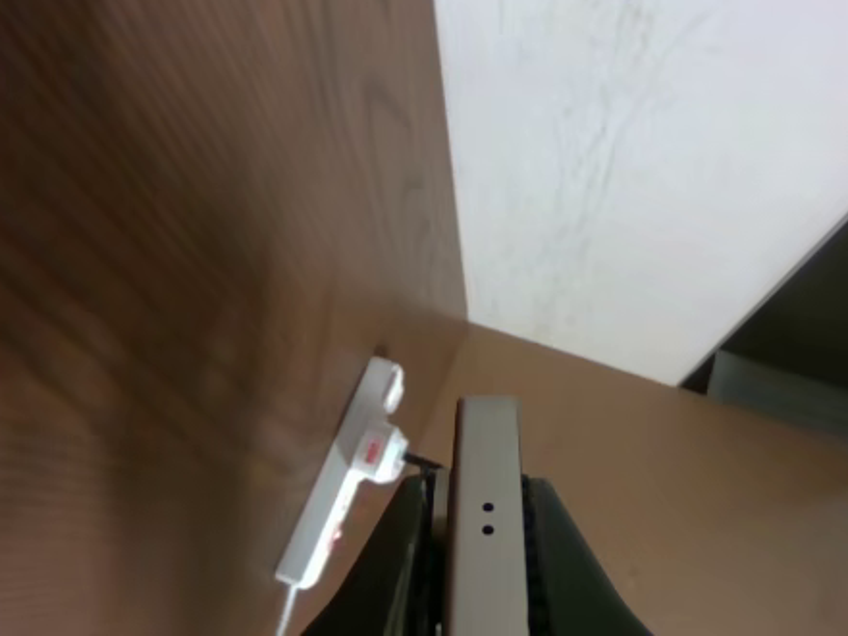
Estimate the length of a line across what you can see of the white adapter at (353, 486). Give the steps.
Actual span ≈ 20.6 cm
Endpoints: (309, 586), (402, 376)
Apparent span = √((402 - 309)² + (586 - 376)²) = 230 px
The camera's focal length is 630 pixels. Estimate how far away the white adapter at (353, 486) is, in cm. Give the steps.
Depth = focal length · actual span / apparent span = 630 · 20.6 / 230 = 56.4 cm
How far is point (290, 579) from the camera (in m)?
0.53
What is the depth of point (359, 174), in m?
0.44
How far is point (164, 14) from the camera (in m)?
0.22
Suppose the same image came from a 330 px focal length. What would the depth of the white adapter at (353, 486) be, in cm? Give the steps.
Depth = focal length · actual span / apparent span = 330 · 20.6 / 230 = 29.6 cm
